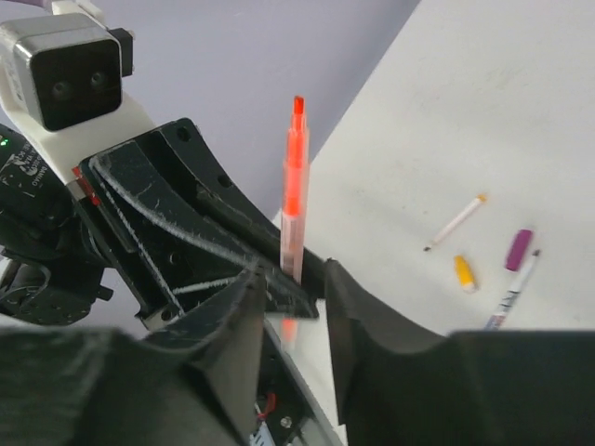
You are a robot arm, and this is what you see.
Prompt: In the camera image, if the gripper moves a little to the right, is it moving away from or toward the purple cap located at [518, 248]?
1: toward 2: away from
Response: 1

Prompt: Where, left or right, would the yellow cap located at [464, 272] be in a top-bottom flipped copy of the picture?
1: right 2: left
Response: 1

